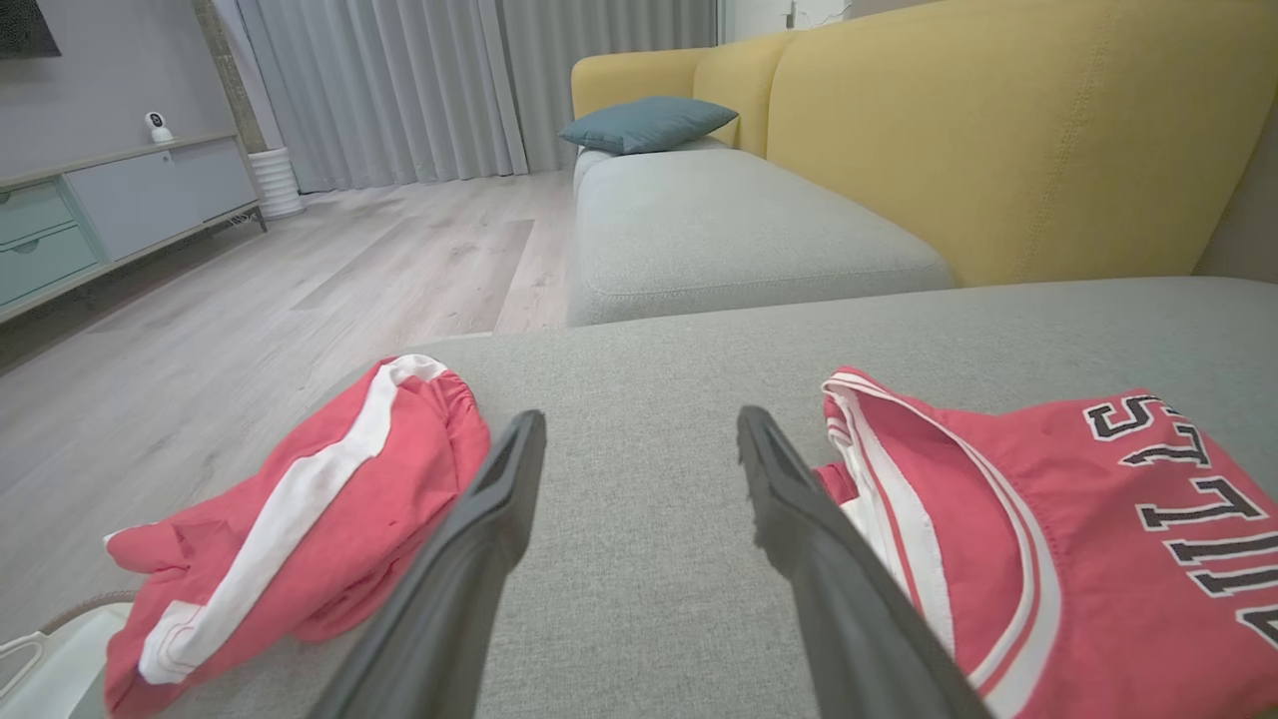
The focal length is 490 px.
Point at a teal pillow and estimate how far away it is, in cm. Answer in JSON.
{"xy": [644, 122], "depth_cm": 160.5}
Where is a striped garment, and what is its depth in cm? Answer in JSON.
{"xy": [299, 528], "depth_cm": 21.9}
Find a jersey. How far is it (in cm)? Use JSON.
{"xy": [1047, 539], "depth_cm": 20.5}
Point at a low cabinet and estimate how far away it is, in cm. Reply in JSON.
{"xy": [110, 209], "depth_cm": 166.6}
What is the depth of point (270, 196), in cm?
268.5
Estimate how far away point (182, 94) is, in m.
2.385
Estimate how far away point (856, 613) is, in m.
0.060
